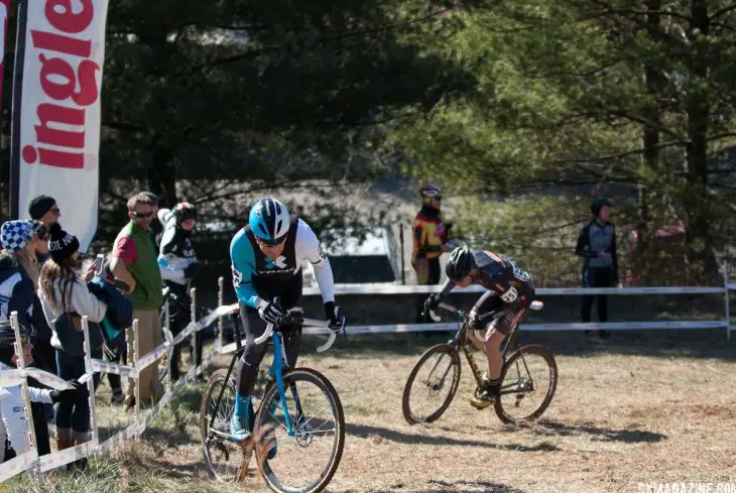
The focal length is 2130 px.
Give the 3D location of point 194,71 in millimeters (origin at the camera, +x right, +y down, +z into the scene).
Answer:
(-2473, -2495, 30278)

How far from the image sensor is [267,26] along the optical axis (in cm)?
3023

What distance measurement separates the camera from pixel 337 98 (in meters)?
30.0

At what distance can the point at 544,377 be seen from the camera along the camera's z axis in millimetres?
19268

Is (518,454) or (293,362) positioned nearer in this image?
(293,362)

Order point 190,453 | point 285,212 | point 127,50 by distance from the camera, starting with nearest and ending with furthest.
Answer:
point 285,212
point 190,453
point 127,50

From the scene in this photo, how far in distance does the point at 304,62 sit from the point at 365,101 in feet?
5.63

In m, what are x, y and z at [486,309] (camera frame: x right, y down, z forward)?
(1.02, 0.54, 18.36)

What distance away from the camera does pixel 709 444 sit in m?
16.2

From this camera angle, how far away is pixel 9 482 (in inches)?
445

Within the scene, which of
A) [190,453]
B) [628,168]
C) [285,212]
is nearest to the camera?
[285,212]

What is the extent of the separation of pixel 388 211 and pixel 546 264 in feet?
8.65

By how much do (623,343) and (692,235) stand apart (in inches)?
152

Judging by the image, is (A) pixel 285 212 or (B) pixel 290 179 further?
(B) pixel 290 179

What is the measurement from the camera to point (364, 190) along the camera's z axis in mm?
32531

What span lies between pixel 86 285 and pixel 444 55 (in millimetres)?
18127

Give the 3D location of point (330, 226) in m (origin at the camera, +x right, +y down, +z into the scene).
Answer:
(-0.57, -0.30, 32.16)

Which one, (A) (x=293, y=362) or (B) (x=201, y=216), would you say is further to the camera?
(B) (x=201, y=216)

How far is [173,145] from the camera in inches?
1132

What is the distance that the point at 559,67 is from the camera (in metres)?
30.3

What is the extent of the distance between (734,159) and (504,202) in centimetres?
361

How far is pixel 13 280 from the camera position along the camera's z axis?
12123 millimetres

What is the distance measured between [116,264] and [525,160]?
14.6m
